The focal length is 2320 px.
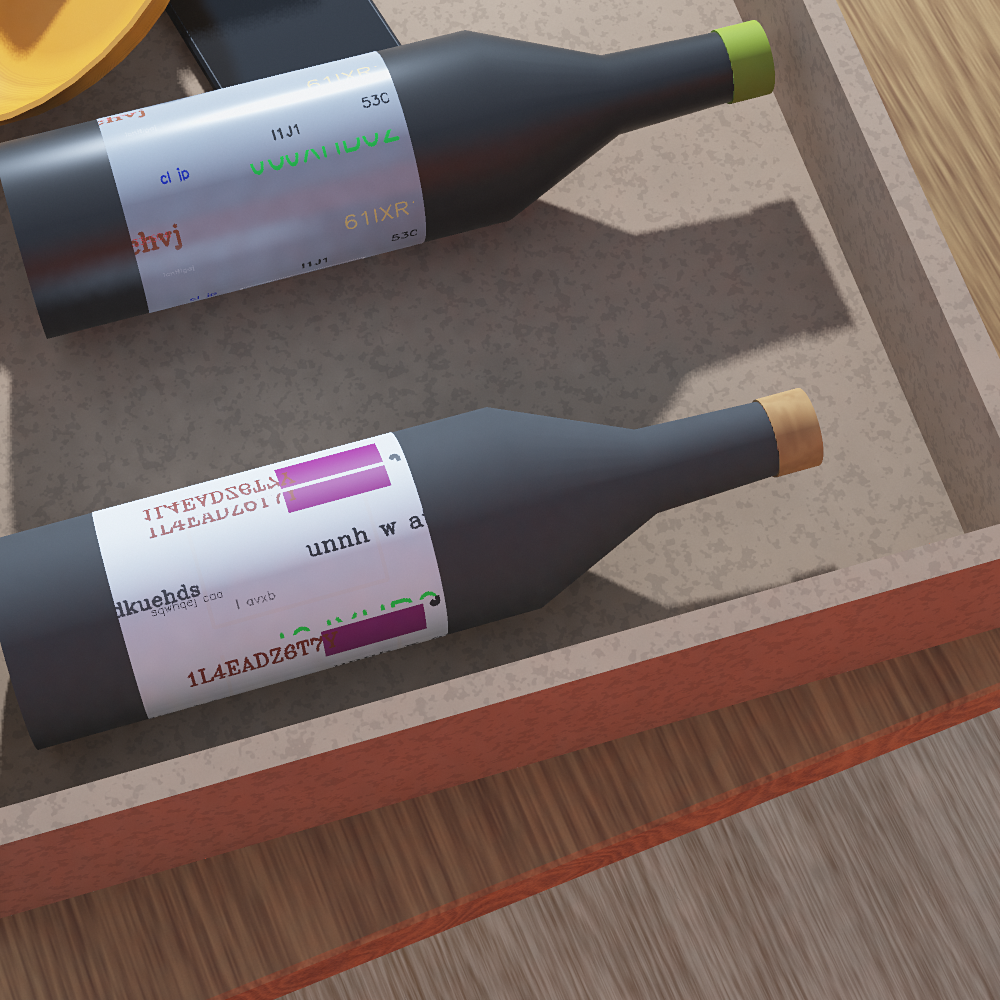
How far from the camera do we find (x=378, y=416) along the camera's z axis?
90.5 cm

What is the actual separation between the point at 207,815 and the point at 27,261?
21.7 centimetres

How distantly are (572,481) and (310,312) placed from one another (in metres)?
0.160

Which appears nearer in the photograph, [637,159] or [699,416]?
[699,416]

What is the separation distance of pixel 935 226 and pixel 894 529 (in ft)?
0.381

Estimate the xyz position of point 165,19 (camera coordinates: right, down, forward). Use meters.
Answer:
(-0.142, -0.203, 0.984)

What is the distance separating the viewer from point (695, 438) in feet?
2.766

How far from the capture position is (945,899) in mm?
1758

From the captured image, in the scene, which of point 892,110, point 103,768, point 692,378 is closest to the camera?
point 103,768

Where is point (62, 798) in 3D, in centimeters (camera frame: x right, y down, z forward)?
(-14.3, 9.8, 76.2)

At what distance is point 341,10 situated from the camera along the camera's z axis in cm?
97.7

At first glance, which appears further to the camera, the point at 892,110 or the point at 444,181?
the point at 892,110

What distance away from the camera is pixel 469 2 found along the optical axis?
38.99 inches

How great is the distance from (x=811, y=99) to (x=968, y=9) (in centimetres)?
11.5

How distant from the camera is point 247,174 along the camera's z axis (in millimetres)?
861

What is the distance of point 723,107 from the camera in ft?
3.181

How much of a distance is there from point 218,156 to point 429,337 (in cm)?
11.5

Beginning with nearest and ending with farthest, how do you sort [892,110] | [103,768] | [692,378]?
[103,768] < [692,378] < [892,110]

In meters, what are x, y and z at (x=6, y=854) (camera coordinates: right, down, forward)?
(-0.162, 0.117, 0.764)

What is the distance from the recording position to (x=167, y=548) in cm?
79.6

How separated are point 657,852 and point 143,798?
1050 mm

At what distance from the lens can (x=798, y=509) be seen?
89.1 centimetres
